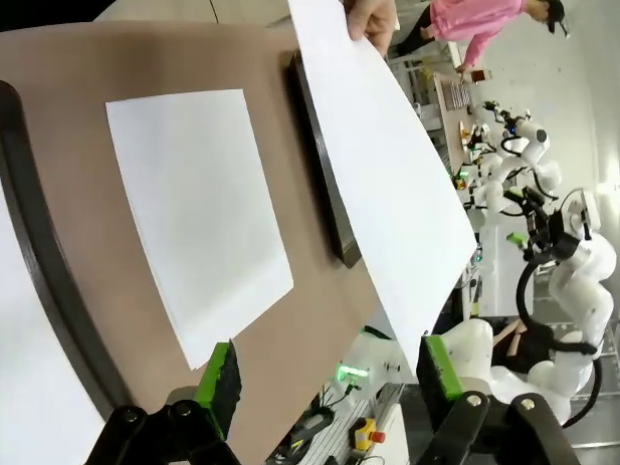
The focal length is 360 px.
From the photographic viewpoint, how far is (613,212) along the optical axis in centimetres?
330.1

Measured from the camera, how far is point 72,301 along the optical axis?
246 millimetres

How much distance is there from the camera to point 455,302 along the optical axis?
2577 mm

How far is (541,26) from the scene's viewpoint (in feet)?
11.771

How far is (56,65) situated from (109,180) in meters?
0.125

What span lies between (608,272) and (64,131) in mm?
921

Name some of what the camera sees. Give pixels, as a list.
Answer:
- held sheet (393,170)

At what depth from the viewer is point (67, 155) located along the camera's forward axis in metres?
0.266

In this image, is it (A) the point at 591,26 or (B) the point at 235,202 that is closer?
(B) the point at 235,202

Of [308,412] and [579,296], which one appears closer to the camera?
[579,296]

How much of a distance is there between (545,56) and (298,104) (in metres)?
4.942

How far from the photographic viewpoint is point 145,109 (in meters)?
0.339

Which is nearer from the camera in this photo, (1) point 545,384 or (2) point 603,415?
(1) point 545,384

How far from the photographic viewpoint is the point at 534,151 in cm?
150.2

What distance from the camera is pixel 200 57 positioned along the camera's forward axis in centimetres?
40.5

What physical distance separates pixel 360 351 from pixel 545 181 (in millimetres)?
1494

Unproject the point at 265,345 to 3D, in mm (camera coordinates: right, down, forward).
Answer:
(-62, 156, 480)

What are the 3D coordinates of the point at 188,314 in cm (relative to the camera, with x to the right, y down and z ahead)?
(-13.3, 8.9, 37.3)
